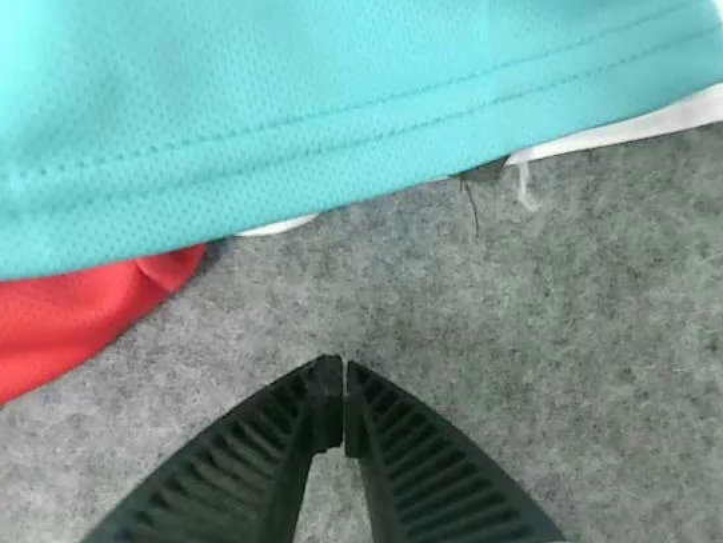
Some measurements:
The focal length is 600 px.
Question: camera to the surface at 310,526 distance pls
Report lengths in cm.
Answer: 13.3 centimetres.

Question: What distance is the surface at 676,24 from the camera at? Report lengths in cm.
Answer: 12.2 centimetres.

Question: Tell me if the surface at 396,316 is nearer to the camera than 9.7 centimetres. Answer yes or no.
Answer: No.

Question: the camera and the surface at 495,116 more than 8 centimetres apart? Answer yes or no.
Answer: Yes.

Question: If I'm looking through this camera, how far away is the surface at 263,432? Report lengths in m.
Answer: 0.104 metres.

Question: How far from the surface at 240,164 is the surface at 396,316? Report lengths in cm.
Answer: 5.3 centimetres.

